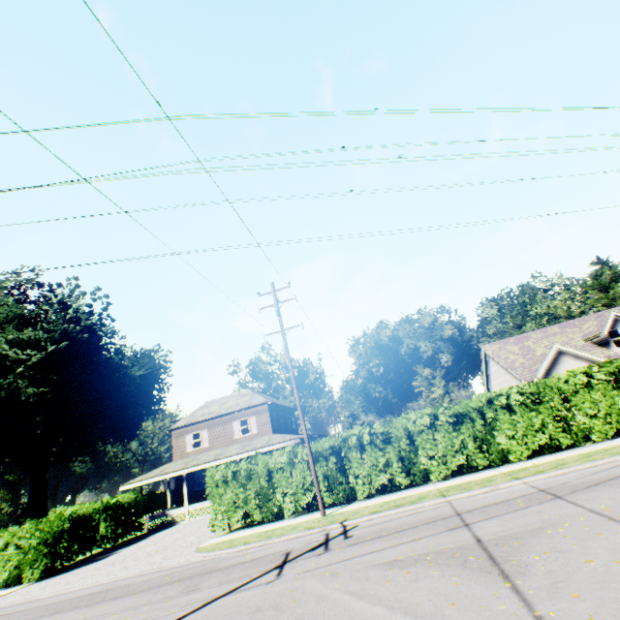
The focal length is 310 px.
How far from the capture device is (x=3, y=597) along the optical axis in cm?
1480

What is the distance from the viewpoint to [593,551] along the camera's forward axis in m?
5.52

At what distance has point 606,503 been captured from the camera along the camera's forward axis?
7.41 m

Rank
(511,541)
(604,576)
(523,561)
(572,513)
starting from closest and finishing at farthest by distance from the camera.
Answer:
(604,576) < (523,561) < (511,541) < (572,513)

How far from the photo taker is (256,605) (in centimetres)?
693

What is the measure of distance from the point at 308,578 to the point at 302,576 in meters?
0.29

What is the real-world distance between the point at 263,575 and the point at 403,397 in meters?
59.7

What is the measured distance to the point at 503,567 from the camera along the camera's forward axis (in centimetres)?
582

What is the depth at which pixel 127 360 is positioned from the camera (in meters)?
45.7

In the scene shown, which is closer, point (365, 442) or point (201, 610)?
point (201, 610)

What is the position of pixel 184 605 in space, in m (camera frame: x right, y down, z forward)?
(-3.25, 7.66, 8.02)

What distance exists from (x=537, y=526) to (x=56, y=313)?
58555 millimetres

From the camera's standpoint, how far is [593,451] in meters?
12.2

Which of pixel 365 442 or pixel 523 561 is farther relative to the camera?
pixel 365 442

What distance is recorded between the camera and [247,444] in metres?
27.9

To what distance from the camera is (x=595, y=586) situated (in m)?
4.60

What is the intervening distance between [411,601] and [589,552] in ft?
10.8

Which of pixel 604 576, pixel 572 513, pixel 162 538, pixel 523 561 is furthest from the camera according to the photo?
pixel 162 538

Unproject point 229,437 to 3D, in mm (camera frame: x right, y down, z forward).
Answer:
(-7747, 12200, 29688)

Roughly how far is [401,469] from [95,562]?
1840cm

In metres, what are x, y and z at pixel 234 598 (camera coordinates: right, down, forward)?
(-1.85, 7.12, 7.66)

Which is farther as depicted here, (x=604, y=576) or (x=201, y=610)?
(x=201, y=610)

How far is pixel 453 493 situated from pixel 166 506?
148 ft
